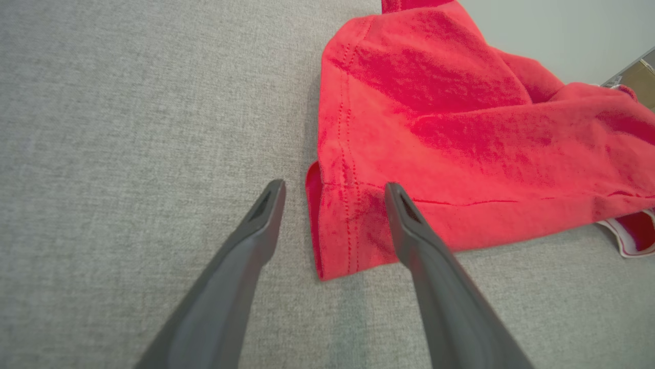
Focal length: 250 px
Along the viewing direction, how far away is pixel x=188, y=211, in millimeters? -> 100 millimeters
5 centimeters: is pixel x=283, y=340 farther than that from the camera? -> Yes
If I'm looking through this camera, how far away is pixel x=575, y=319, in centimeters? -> 14.8 centimeters
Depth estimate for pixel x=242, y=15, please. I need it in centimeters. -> 16.8 centimeters
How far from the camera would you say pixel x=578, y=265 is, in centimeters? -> 16.6 centimeters
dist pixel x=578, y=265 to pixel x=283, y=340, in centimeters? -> 20.4 centimeters
